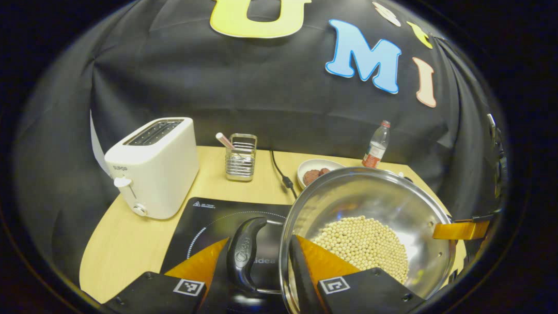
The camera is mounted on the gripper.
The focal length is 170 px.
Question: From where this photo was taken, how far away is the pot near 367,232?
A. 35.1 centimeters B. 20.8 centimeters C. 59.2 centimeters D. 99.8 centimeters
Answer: B

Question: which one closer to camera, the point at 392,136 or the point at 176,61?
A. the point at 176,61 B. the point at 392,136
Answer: A

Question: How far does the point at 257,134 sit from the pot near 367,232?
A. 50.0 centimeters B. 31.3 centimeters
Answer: A

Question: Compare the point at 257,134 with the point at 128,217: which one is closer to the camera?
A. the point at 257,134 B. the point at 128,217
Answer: B

